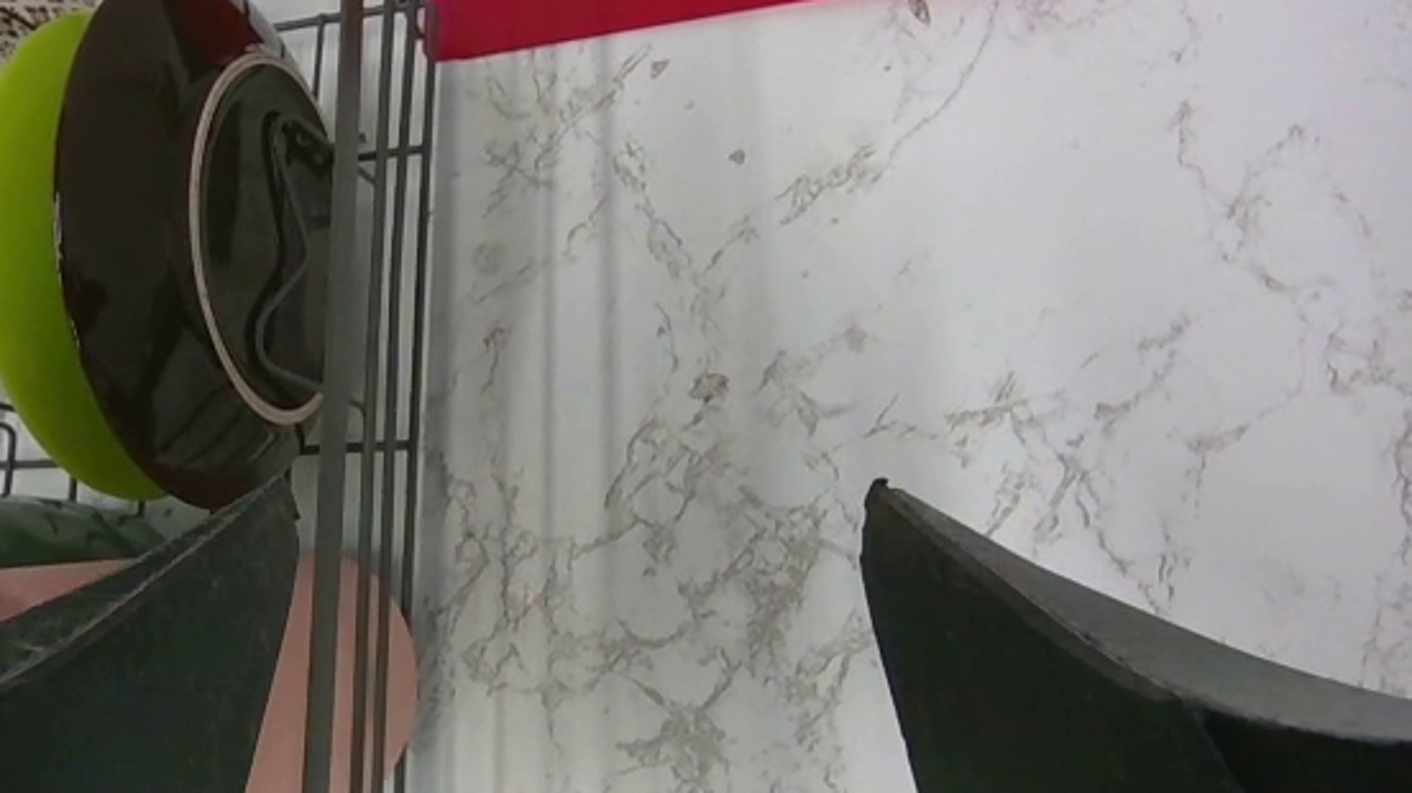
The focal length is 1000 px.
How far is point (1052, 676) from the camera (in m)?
0.089
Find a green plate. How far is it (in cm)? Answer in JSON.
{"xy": [11, 241], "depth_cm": 24.7}
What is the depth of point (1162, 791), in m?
0.072
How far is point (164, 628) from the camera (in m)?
0.104
